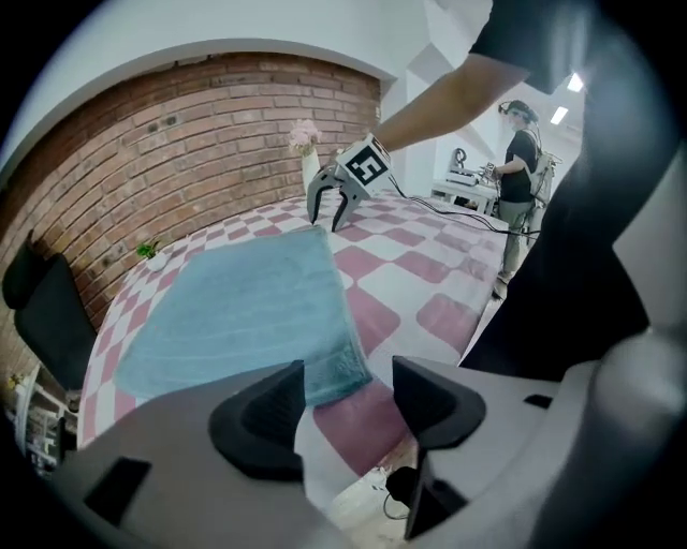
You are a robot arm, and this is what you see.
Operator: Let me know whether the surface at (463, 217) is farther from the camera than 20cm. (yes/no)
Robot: yes
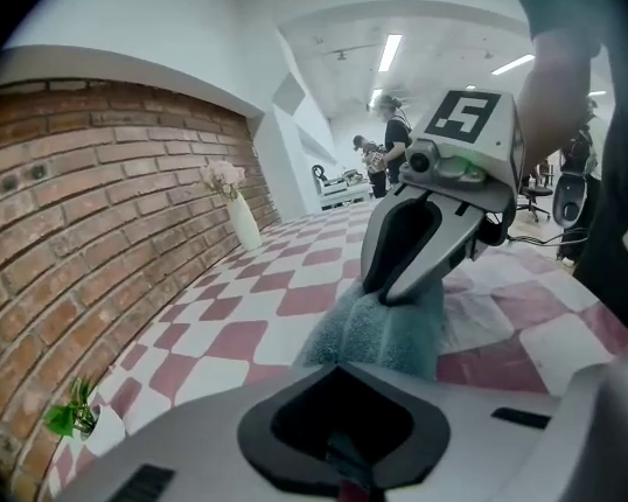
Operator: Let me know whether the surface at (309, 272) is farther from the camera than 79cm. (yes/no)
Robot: no
